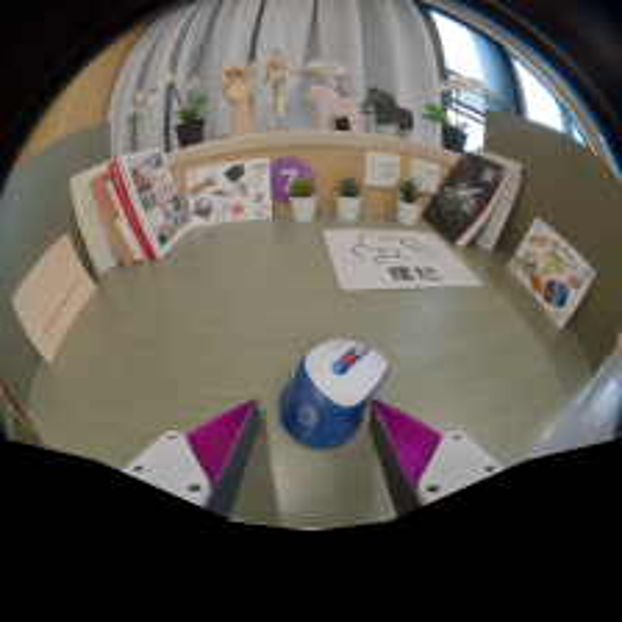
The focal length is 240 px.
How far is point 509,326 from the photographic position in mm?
267

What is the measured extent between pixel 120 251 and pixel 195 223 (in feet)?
0.686

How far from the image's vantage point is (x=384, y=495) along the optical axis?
137 millimetres

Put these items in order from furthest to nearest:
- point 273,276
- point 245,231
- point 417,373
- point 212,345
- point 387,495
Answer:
1. point 245,231
2. point 273,276
3. point 212,345
4. point 417,373
5. point 387,495

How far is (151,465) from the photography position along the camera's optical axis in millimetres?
65

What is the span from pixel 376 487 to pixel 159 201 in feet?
1.934

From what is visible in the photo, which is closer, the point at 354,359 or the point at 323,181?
the point at 354,359

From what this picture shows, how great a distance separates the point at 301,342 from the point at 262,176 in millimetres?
422

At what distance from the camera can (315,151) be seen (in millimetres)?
465

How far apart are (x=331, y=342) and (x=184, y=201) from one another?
1.753ft

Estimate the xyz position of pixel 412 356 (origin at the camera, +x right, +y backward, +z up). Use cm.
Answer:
(10.7, -24.1, -5.0)

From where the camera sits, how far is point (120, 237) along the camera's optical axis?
367 millimetres

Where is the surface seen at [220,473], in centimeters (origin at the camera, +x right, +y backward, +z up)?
(-3.7, -7.6, -6.6)

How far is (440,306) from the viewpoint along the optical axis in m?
0.301

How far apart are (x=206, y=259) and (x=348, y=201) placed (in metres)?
0.319

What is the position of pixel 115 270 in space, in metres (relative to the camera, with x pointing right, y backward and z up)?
(-0.440, -0.403, 0.088)

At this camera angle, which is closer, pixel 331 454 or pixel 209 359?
pixel 331 454

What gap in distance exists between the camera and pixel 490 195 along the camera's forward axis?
363 millimetres

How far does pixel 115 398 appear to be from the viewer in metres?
0.188

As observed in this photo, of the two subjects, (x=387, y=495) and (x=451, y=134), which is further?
(x=451, y=134)

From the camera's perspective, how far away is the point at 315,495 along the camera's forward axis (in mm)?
142

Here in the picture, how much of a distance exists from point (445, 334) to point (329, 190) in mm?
430

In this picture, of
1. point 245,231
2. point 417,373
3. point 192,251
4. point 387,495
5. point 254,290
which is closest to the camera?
point 387,495
